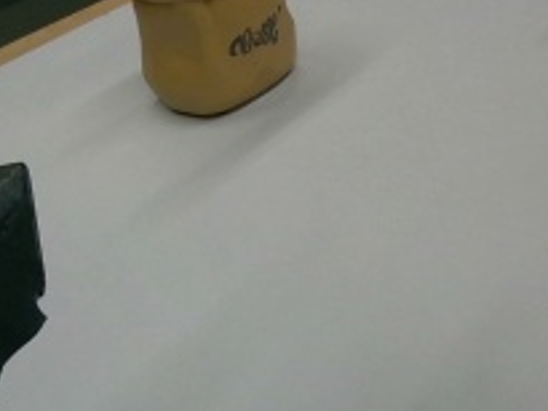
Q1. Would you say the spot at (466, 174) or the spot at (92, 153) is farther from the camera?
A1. In this photo, of the spot at (466, 174) and the spot at (92, 153), the more distant one is the spot at (92, 153).

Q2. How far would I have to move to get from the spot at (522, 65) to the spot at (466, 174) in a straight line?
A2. Going straight from the spot at (522, 65) to the spot at (466, 174) covers 9.4 cm.

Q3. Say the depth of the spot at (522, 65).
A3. Seen from the camera, the spot at (522, 65) lies at a depth of 28.8 cm.

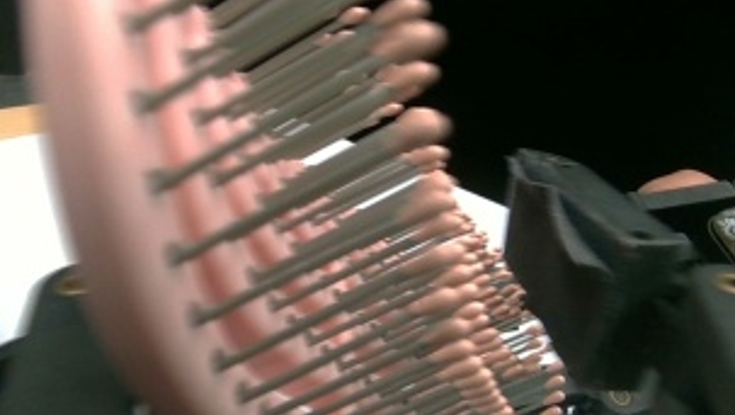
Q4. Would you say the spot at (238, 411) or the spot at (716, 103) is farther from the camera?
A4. In this photo, of the spot at (238, 411) and the spot at (716, 103), the more distant one is the spot at (716, 103).

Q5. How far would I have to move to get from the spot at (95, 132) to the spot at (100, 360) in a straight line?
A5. Going straight from the spot at (95, 132) to the spot at (100, 360) covers 3.0 cm.

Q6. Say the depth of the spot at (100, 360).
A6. Seen from the camera, the spot at (100, 360) lies at a depth of 6.0 cm.

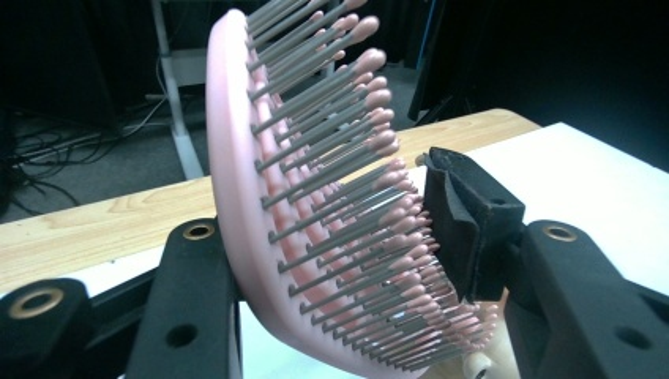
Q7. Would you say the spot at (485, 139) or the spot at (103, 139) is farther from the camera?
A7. In this photo, of the spot at (485, 139) and the spot at (103, 139), the more distant one is the spot at (103, 139).

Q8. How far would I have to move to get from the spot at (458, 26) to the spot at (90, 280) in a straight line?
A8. Going straight from the spot at (458, 26) to the spot at (90, 280) covers 139.0 cm.

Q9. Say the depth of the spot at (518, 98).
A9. Seen from the camera, the spot at (518, 98) lies at a depth of 124.0 cm.

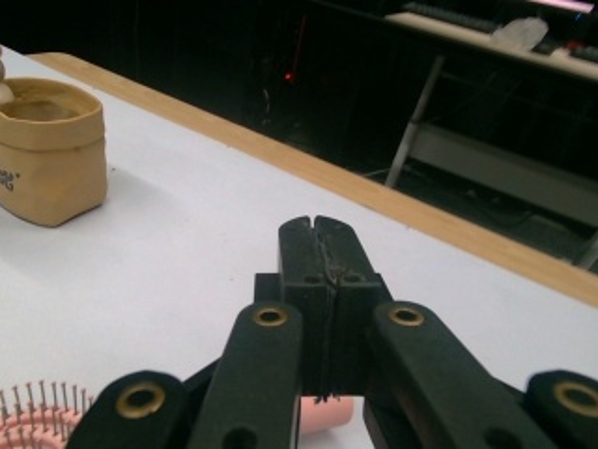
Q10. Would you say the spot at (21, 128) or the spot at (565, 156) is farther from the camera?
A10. In this photo, of the spot at (21, 128) and the spot at (565, 156), the more distant one is the spot at (565, 156).

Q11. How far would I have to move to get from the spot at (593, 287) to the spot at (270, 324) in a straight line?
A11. Going straight from the spot at (593, 287) to the spot at (270, 324) covers 43.7 cm.

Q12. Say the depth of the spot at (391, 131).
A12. Seen from the camera, the spot at (391, 131) lies at a depth of 167.8 cm.

